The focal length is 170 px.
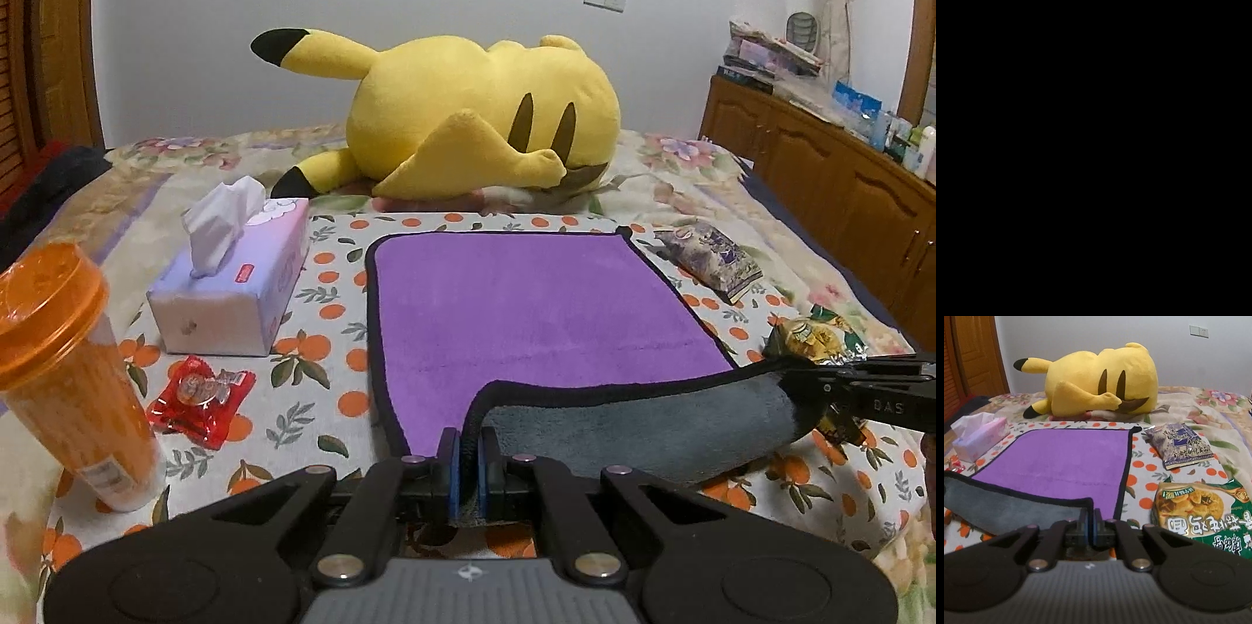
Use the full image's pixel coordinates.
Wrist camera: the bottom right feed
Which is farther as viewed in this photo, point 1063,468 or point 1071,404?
point 1071,404

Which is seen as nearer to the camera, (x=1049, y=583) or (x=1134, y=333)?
(x=1049, y=583)

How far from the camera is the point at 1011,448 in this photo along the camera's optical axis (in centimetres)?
38.2

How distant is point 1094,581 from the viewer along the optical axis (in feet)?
0.156

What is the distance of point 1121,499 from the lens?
241mm

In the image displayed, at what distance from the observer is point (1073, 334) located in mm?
1223

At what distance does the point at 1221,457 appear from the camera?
31.2 centimetres

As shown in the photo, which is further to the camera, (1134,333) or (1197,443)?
(1134,333)

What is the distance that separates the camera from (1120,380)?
453mm

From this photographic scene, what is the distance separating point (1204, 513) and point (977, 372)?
1902 mm

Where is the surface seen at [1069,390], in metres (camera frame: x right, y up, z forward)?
(-0.075, 0.214, 0.433)

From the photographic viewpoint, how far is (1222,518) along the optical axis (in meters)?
0.156

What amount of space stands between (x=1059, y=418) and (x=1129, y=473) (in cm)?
36.3

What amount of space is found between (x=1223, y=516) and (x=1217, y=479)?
0.397 feet

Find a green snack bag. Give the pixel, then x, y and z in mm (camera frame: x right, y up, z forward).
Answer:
(1208, 517), at (121, -52, 159)

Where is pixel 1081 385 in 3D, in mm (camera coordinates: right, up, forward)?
(-47, 255, 483)

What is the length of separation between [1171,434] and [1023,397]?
2.723ft

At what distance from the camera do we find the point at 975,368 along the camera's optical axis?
3.778 feet

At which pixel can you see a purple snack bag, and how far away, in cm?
[1179, 444], 30.0 cm
